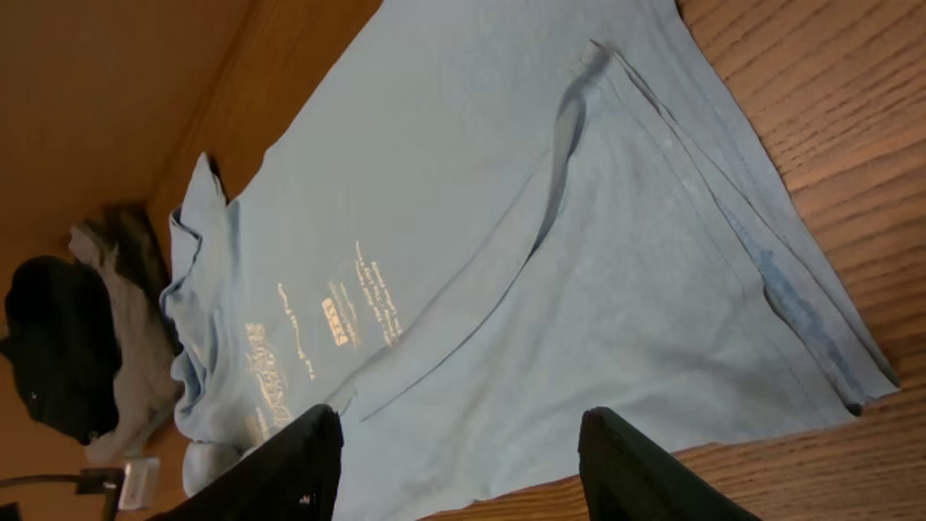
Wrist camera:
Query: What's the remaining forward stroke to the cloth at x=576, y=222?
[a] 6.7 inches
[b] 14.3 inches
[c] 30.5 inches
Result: a
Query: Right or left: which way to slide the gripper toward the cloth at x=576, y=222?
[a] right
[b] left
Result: a
